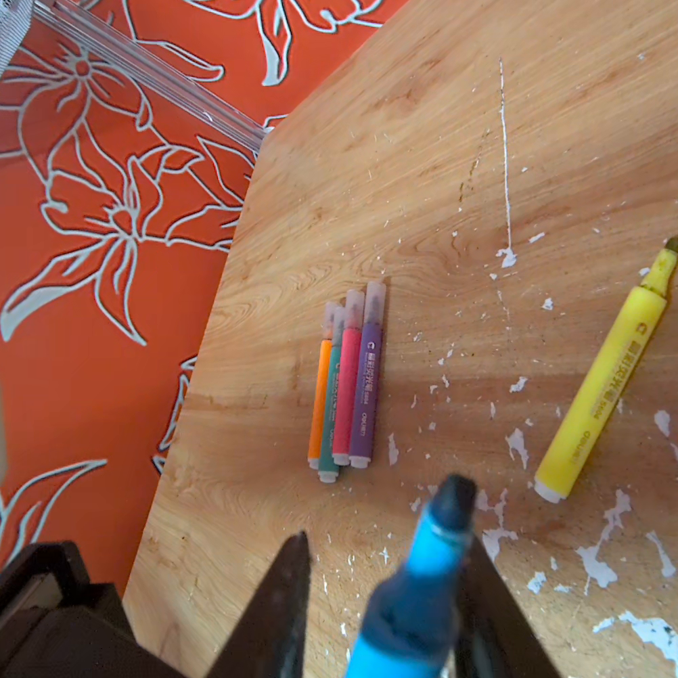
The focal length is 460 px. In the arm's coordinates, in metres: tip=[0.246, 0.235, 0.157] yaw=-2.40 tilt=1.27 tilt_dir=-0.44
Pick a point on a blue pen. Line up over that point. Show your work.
Blue pen: pixel (411, 617)
Where the gripper would land: (669, 588)
Offset right in the picture ≈ 0.020 m (measured parallel to the ground, though from here the point appears left of the landing spot)
Offset up in the picture ≈ -0.010 m
Picture right, in the arm's axes = (cos(yaw), sin(yaw)) = (cos(-2.40), sin(-2.40)) = (-0.737, -0.675)
Picture up, in the arm's axes = (-sin(yaw), cos(yaw)) = (0.675, -0.737)
Move = offset right × picture right + offset up × picture up = 0.020 × (-0.737, -0.675) + (-0.010) × (0.675, -0.737) = (-0.021, -0.006) m
New position = tip + move = (0.246, 0.235) + (-0.021, -0.006) = (0.225, 0.229) m
Distance to move = √((-0.021)² + (-0.006)²) = 0.022 m
Lined up to begin with (within 0.02 m)? 0.022 ≥ 0.02, so no
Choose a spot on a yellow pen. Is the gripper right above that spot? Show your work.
Yellow pen: pixel (645, 304)
Where the gripper would land: (669, 588)
Offset right in the picture ≈ 0.031 m (measured parallel to the ground, though from here the point appears left of the landing spot)
Offset up in the picture ≈ 0.098 m
Picture right, in the arm's axes = (cos(yaw), sin(yaw)) = (cos(-2.40), sin(-2.40)) = (-0.737, -0.675)
Picture up, in the arm's axes = (-sin(yaw), cos(yaw)) = (0.675, -0.737)
Move = offset right × picture right + offset up × picture up = 0.031 × (-0.737, -0.675) + 0.098 × (0.675, -0.737) = (0.043, -0.093) m
New position = tip + move = (0.246, 0.235) + (0.043, -0.093) = (0.289, 0.142) m
Distance to move = √(0.043² + (-0.093)²) = 0.102 m
Lined up (within 0.02 m)? 0.102 ≥ 0.02, so no
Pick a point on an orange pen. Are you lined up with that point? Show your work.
Orange pen: pixel (329, 310)
Where the gripper would land: (669, 588)
Offset right in the picture ≈ -0.210 m
Offset up in the picture ≈ 0.215 m
Picture right, in the arm's axes = (cos(yaw), sin(yaw)) = (cos(-2.40), sin(-2.40)) = (-0.737, -0.675)
Picture up, in the arm's axes = (-sin(yaw), cos(yaw)) = (0.675, -0.737)
Move = offset right × picture right + offset up × picture up = -0.210 × (-0.737, -0.675) + 0.215 × (0.675, -0.737) = (0.300, -0.017) m
New position = tip + move = (0.246, 0.235) + (0.300, -0.017) = (0.546, 0.218) m
Distance to move = √(0.300² + (-0.017)²) = 0.300 m
Lined up (within 0.02 m)? 0.300 ≥ 0.02, so no
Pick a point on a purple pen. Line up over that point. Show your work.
Purple pen: pixel (375, 301)
Where the gripper would land: (669, 588)
Offset right in the picture ≈ -0.152 m
Offset up in the picture ≈ 0.196 m
Picture right, in the arm's axes = (cos(yaw), sin(yaw)) = (cos(-2.40), sin(-2.40)) = (-0.737, -0.675)
Picture up, in the arm's axes = (-sin(yaw), cos(yaw)) = (0.675, -0.737)
Move = offset right × picture right + offset up × picture up = -0.152 × (-0.737, -0.675) + 0.196 × (0.675, -0.737) = (0.244, -0.042) m
New position = tip + move = (0.246, 0.235) + (0.244, -0.042) = (0.490, 0.193) m
Distance to move = √(0.244² + (-0.042)²) = 0.248 m
Lined up to begin with (within 0.02 m)? 0.248 ≥ 0.02, so no
